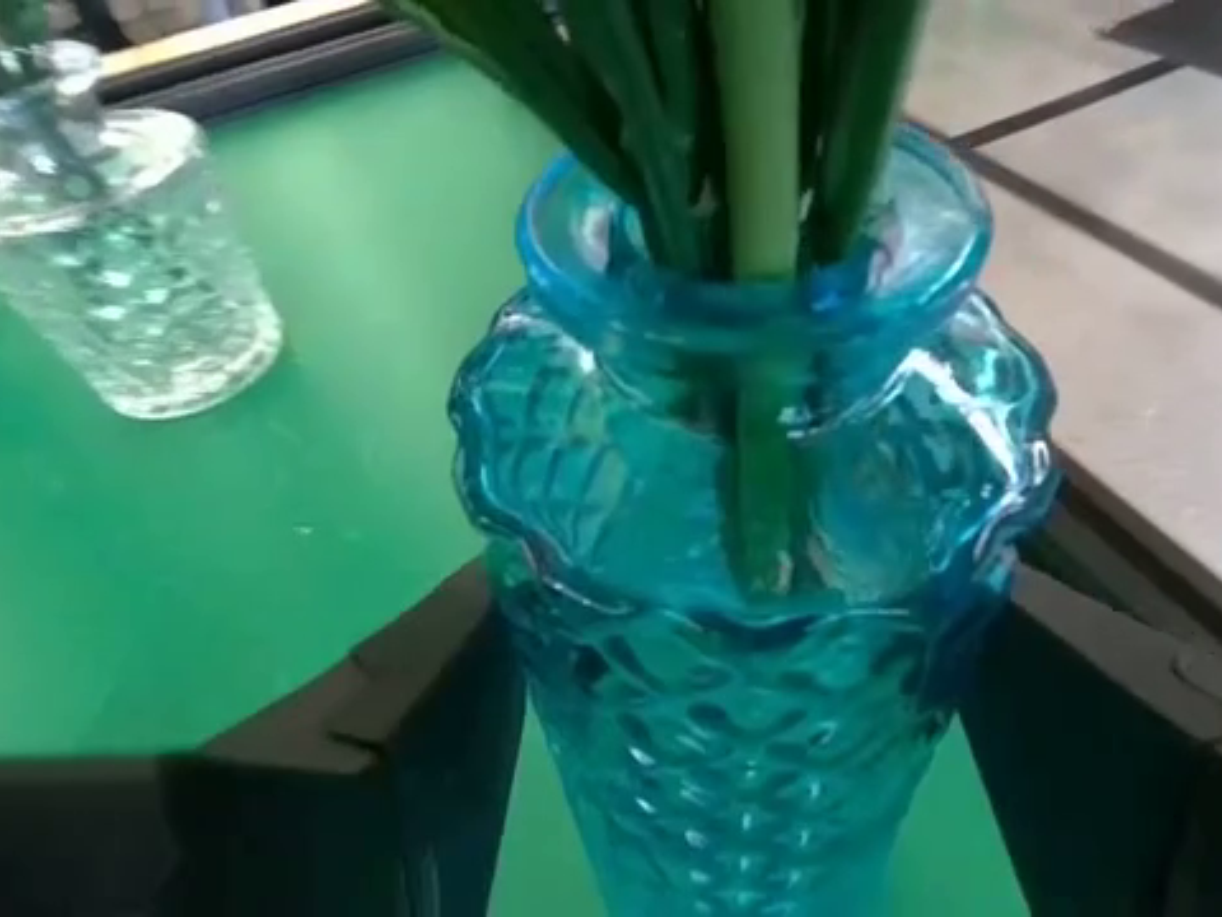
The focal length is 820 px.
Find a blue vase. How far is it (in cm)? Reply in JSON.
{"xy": [749, 709], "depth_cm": 7.5}
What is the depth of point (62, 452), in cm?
25.9
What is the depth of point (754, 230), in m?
0.061
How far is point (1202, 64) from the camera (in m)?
2.040
